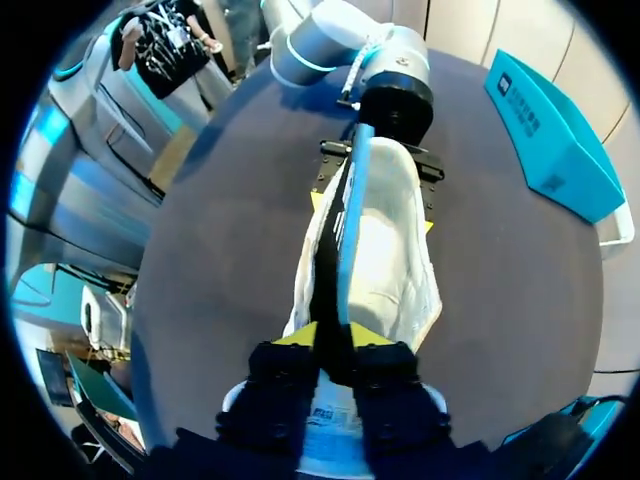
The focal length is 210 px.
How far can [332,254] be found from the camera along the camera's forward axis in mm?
114

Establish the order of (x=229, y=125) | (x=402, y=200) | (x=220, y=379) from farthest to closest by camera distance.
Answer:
(x=229, y=125), (x=220, y=379), (x=402, y=200)

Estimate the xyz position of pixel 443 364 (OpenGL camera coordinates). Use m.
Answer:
(0.121, -0.131, -0.184)

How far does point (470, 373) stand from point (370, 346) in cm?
20.0

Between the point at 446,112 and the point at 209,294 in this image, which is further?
the point at 446,112

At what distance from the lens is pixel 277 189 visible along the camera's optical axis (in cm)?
26.6

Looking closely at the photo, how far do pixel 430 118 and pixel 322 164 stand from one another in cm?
11.5

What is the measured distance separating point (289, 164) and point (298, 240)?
0.12 meters

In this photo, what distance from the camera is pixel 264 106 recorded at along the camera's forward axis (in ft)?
1.10

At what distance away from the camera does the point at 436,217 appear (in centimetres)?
23.6

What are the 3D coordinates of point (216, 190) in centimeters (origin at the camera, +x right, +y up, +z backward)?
(-17.9, 8.5, -27.8)

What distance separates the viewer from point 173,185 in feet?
0.97

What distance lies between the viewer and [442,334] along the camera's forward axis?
195 mm

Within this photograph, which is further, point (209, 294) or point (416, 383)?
point (209, 294)

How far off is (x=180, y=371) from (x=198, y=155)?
369 mm

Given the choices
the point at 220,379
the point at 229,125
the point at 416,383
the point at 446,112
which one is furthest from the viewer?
the point at 229,125

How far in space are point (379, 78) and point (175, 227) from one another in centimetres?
34.1

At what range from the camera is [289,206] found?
0.841 feet

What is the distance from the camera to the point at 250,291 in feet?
0.75

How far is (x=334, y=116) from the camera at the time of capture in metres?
0.30

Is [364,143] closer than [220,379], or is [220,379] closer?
[364,143]

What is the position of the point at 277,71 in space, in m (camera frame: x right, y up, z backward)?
(-0.092, 0.283, -0.245)

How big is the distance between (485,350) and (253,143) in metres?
0.45
